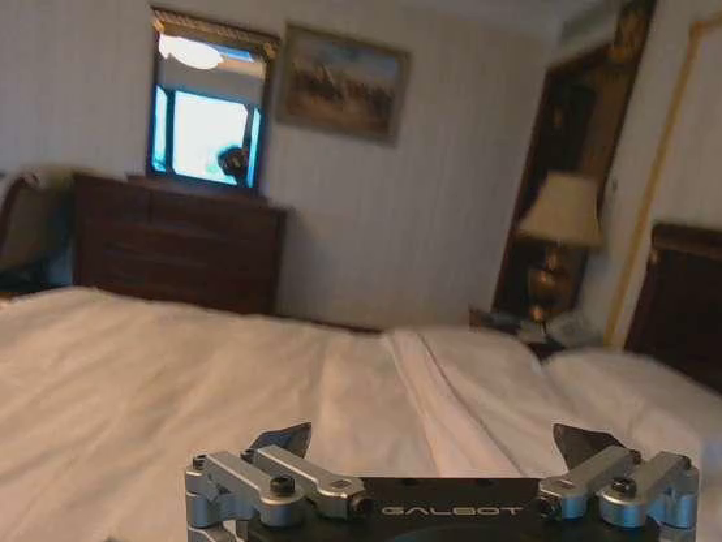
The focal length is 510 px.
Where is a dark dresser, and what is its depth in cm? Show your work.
Position in the image: (175, 241)
Edges: (73, 228), (281, 260)
Size in pixels = sqrt((281 - 73)**2 + (260 - 228)**2) = 210 px
True size ~ 114.7 cm
Depth = focal length * true size / size in pixels = 510 * 114.7 / 210 = 278.6 cm
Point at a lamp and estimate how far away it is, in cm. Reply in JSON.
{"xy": [561, 214], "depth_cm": 234.6}
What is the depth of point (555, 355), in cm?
198.4
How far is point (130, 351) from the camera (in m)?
1.187
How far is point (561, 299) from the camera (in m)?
2.511
